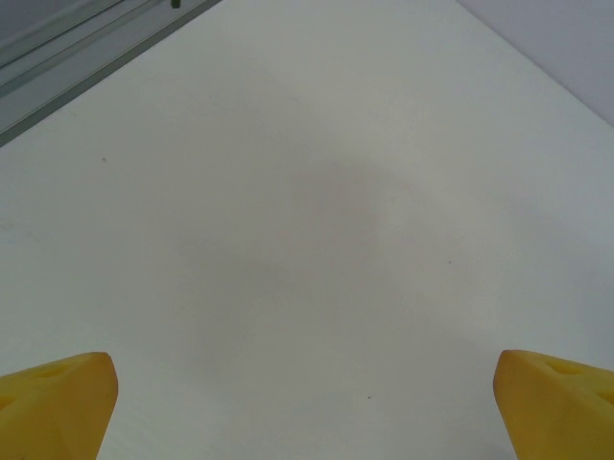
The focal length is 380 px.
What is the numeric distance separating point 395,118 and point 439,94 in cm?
7.3

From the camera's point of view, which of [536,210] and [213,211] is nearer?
[213,211]

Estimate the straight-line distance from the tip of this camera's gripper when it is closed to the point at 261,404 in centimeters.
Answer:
15.1

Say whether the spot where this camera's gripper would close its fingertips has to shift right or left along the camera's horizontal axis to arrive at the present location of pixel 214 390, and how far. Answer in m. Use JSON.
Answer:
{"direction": "left", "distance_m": 0.054}

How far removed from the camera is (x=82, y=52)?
0.918 ft

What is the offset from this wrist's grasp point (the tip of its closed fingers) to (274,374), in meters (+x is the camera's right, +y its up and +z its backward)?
(-0.019, -0.055, -0.140)

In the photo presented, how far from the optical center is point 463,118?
384 mm

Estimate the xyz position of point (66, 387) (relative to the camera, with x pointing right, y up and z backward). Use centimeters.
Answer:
(-4.8, -3.2, -7.5)

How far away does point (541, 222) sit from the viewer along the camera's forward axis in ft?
1.187

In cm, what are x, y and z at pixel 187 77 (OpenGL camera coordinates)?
(-9.1, 12.1, -29.6)

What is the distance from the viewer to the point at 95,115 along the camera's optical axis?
0.850ft

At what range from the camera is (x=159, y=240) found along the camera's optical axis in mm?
241

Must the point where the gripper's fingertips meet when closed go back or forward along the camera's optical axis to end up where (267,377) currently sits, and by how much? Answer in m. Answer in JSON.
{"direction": "forward", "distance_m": 0.138}

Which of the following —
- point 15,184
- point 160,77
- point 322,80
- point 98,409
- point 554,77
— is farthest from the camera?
point 554,77

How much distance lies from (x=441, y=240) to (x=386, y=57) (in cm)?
19.8

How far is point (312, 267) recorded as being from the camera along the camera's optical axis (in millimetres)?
268

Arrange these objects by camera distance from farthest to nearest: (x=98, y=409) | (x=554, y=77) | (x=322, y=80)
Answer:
(x=554, y=77) > (x=322, y=80) > (x=98, y=409)

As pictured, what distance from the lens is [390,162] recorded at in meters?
0.329

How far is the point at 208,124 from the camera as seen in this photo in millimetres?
285

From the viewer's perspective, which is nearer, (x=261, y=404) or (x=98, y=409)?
(x=98, y=409)

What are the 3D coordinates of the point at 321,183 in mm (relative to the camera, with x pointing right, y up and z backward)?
(15, 37, -298)

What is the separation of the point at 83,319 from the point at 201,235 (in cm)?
8.4

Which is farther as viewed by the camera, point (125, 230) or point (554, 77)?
point (554, 77)

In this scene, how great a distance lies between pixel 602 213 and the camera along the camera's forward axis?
0.397 meters

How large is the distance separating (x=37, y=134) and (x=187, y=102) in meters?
0.102

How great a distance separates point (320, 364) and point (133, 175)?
17.6 centimetres

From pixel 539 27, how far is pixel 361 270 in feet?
1.283
